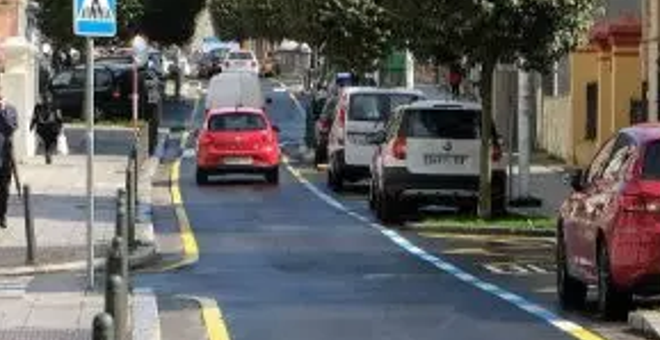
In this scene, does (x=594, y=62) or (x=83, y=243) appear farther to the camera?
(x=594, y=62)

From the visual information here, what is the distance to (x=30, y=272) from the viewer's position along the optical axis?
89.0ft

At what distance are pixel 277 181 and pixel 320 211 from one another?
9.93 meters

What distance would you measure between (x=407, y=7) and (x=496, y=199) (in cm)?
336

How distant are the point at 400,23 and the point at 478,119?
224cm

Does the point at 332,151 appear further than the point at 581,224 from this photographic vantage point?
Yes

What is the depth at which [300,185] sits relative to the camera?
50.3m

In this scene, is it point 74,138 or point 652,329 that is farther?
point 74,138

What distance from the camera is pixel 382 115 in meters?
47.2

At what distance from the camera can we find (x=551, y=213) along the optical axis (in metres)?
40.5

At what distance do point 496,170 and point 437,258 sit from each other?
871 cm

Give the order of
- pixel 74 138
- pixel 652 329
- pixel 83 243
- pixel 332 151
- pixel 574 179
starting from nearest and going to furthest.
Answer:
pixel 652 329 < pixel 574 179 < pixel 83 243 < pixel 332 151 < pixel 74 138

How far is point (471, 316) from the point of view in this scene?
21.3m

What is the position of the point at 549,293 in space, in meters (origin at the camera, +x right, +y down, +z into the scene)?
(2.15, 1.21, 24.26)

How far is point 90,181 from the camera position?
77.1 ft

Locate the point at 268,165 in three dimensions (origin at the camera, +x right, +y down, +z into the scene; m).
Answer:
(-1.24, -0.09, 49.85)

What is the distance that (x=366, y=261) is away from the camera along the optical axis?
2883 centimetres

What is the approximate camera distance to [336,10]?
7325cm

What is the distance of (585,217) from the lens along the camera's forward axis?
21590mm

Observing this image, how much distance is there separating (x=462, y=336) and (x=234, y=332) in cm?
200

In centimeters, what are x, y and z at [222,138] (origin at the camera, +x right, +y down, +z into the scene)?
(-214, -64, 4932)

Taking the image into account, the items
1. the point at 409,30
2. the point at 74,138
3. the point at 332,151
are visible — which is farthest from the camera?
the point at 74,138

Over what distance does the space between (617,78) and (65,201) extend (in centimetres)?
1526
